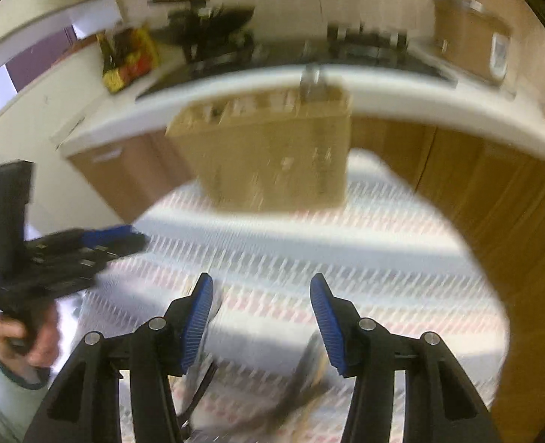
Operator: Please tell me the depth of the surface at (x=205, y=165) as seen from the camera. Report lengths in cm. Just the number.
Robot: 24.7
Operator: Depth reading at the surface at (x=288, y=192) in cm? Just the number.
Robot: 27.1
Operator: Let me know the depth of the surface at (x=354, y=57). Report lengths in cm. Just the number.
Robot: 38.0
